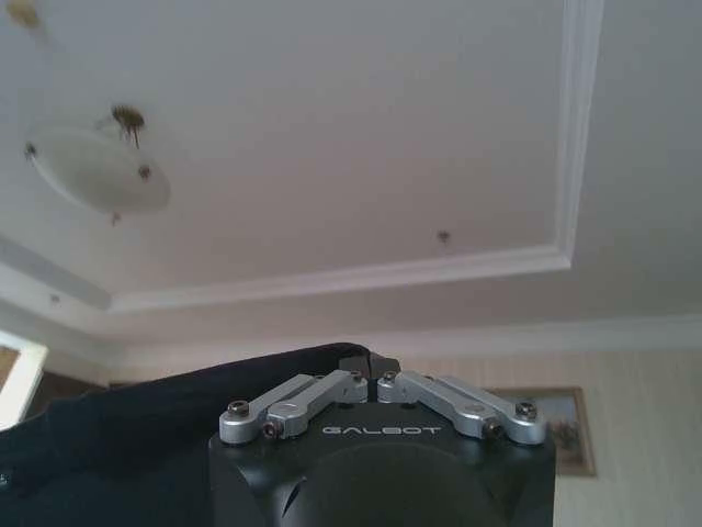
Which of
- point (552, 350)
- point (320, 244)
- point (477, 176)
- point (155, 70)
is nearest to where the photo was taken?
point (155, 70)

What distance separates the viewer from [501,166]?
211.0 centimetres

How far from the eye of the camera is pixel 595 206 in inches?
84.42

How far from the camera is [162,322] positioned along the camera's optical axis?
13.423 ft

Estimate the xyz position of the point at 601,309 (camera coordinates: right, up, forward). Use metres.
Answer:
(1.863, -0.312, 3.114)

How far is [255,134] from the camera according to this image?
2059 millimetres

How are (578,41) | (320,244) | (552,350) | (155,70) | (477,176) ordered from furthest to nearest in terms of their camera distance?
(552,350) > (320,244) > (477,176) > (155,70) > (578,41)

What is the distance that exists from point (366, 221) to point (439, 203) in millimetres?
447

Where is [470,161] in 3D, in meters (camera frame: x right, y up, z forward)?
(0.606, 0.512, 2.104)

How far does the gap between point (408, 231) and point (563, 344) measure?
5.578 ft

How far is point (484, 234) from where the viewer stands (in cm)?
263.3

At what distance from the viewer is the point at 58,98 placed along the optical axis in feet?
6.37

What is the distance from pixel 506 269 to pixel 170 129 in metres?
2.13

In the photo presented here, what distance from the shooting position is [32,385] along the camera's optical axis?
416.8cm

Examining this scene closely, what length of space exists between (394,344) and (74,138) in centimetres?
293.1

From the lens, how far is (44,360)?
431.7cm

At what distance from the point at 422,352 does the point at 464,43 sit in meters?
2.67

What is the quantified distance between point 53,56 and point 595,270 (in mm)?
3046

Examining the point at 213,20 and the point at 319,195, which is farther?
the point at 319,195

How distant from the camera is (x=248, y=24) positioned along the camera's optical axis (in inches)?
62.41

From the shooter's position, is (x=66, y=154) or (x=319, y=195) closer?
(x=66, y=154)

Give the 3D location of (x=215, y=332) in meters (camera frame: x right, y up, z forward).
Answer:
(-1.287, -0.648, 4.222)

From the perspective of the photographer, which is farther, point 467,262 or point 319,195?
point 467,262
